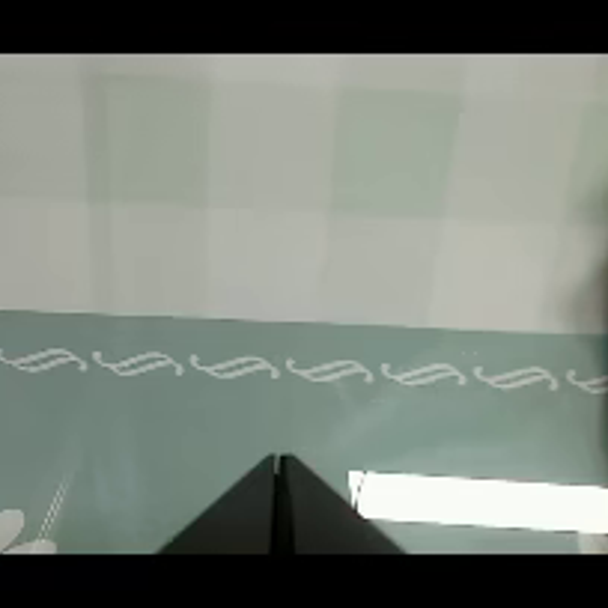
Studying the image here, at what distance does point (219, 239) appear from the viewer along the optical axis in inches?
9.90

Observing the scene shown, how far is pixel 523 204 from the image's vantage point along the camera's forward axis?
0.259m

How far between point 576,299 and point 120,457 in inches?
7.77

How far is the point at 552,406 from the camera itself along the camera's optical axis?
29.6 cm

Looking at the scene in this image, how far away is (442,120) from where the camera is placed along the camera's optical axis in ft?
0.794

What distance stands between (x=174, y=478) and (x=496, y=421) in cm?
14.1

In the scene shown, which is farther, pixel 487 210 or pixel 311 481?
pixel 487 210

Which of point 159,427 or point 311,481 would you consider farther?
point 159,427

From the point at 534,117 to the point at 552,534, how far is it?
0.189 meters

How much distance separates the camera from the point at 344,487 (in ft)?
0.985

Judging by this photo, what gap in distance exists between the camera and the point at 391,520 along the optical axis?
0.308 m

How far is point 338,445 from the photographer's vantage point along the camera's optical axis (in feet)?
0.961

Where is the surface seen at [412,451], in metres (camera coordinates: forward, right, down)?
(0.297, 0.047, 0.064)

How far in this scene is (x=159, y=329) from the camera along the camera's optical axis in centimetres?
26.7

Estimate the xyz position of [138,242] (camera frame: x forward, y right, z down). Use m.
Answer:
(0.249, -0.060, -0.022)

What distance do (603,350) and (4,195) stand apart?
9.50 inches

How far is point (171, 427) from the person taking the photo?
28.1 cm

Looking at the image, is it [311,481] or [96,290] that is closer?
[311,481]

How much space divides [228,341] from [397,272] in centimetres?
7.1

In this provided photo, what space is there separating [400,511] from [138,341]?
14.1cm

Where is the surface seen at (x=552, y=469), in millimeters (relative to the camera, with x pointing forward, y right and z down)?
(309, 111, 74)
